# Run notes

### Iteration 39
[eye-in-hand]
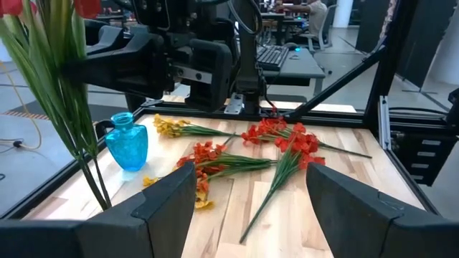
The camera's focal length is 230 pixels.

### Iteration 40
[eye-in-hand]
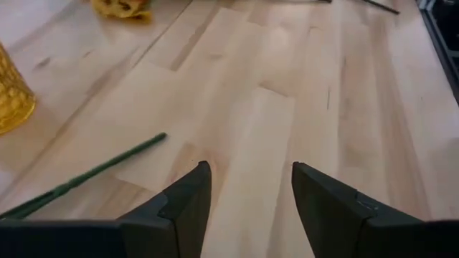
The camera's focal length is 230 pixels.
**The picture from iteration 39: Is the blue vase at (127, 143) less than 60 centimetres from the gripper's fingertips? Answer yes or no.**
yes

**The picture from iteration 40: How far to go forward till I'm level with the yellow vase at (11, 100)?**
8.0 centimetres in the pointing direction.

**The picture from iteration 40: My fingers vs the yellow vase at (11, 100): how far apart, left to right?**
18.3 centimetres to the left to line up with the yellow vase at (11, 100).

